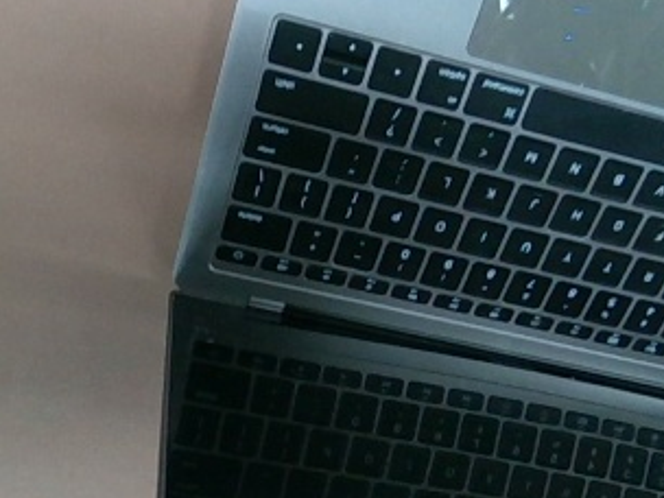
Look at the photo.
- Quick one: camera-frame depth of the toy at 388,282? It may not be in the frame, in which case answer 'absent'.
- absent
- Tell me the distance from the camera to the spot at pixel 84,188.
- 0.327 m
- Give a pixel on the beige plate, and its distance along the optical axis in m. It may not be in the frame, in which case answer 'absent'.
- absent
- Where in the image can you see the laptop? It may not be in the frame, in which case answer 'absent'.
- 527,184
